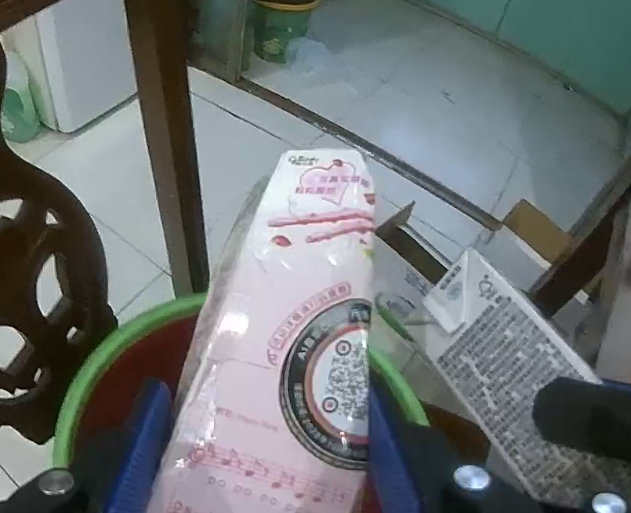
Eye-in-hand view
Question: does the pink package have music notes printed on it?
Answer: yes, there are music notes printed near the bottom of it.

Question: From this vantage point, how far off is the pink milk carton seen at (285,425)?
Answer: 10.6 cm

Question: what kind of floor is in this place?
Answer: pale tiled floor

Question: What's the distance to the white carton seen at (505,370) from the camera position?
Answer: 13.8 cm

Question: What is the true 3D distance from the green-rimmed red bin seen at (81,394) to the white carton seen at (505,370)?
Answer: 25.0 cm

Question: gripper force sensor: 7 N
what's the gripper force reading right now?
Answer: 7 N

Question: Need the farther of the surface at (88,319) and the green-rimmed red bin seen at (81,394) from the camera.
Answer: the surface at (88,319)

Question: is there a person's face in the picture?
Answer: no, there isn't

